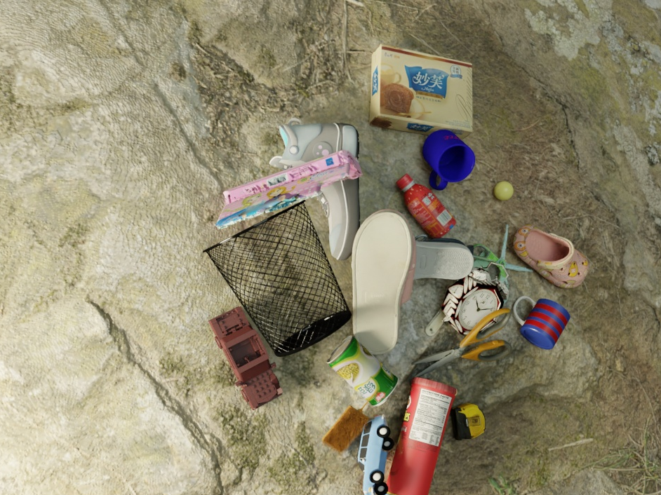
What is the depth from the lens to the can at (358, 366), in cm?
115.2
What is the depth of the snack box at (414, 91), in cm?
129.9
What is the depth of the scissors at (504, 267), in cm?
132.5
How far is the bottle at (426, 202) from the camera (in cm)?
125.6
